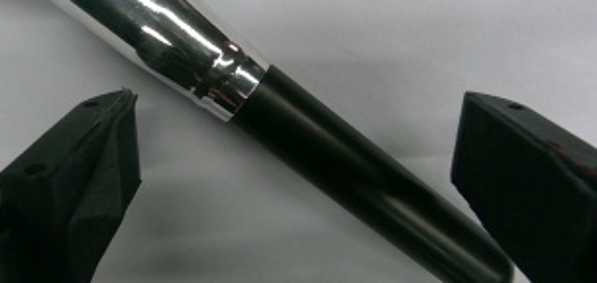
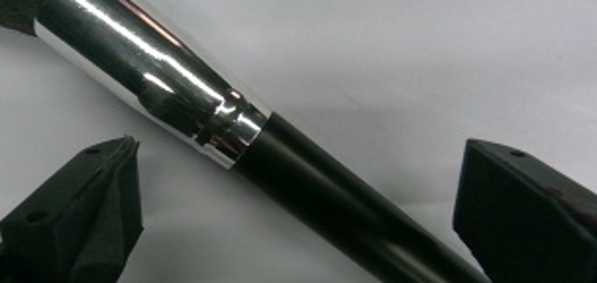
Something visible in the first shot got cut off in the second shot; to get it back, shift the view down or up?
down
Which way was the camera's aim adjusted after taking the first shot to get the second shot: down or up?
up
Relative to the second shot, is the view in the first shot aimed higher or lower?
lower
